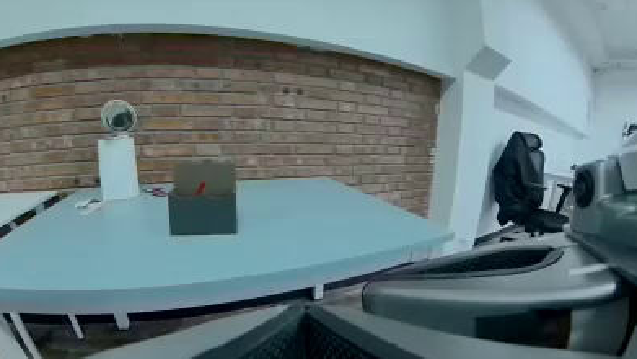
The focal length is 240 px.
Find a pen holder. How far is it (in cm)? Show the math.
Position in the image: (201, 206)
Edge pixels: (168, 198), (235, 198)
Size in pixels = 235 - 168 = 67 px
Real size ≈ 15.1 cm
Depth = focal length · real size / size in pixels = 240 · 15.1 / 67 = 54.1 cm
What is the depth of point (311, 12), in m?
0.938
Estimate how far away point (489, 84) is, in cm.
136.2
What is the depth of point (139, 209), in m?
0.665
